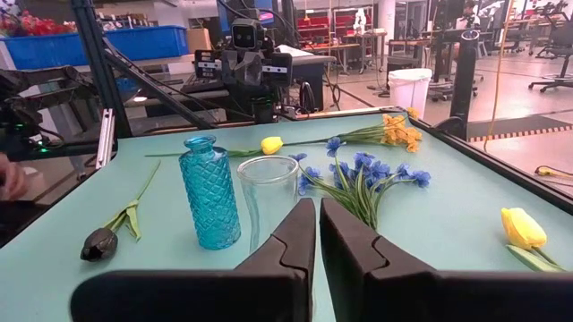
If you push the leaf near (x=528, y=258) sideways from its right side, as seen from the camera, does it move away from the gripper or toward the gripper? Toward the gripper
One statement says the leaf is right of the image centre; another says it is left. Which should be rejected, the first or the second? The second
